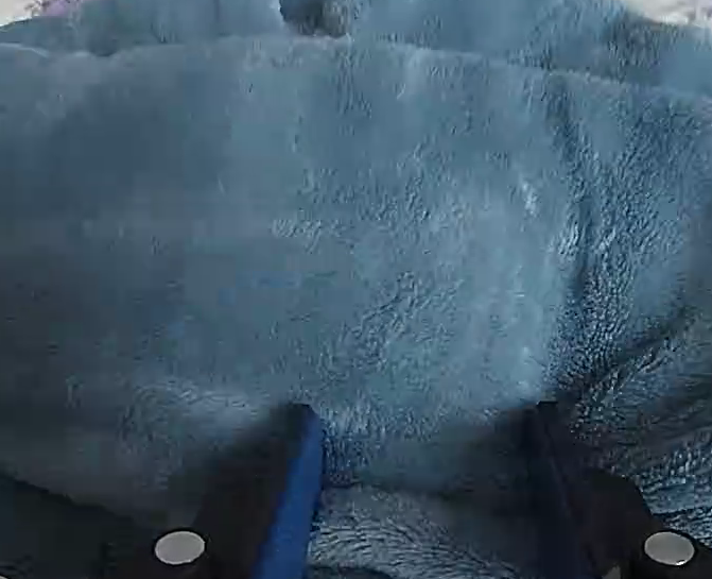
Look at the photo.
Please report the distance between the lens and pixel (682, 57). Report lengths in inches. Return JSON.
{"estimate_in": 6.5}

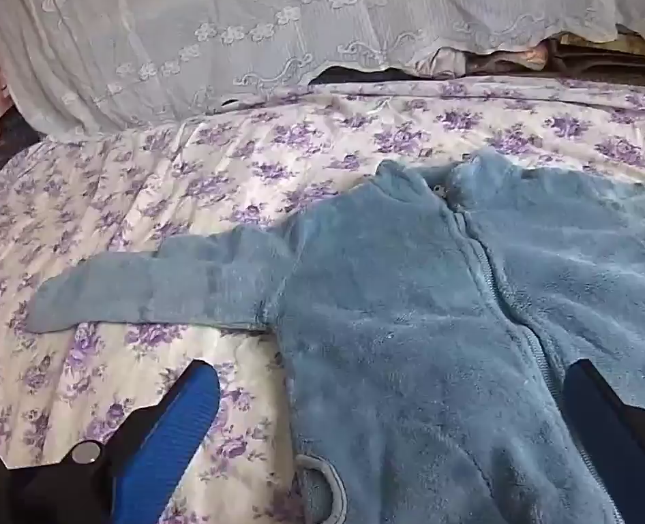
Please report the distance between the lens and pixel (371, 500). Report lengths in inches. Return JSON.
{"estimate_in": 8.0}

